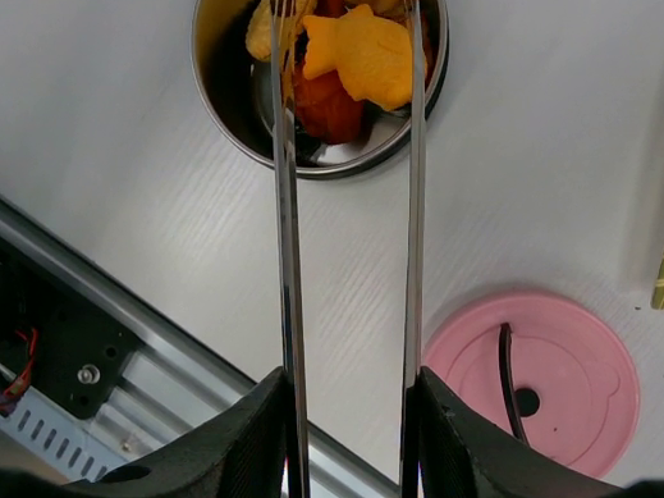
1. L/R offset to the pink lid at column 581, row 378 from the tips? A rough figure will do.
Right 12 cm.
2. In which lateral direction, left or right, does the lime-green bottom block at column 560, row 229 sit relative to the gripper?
This photo doesn't show any lime-green bottom block.
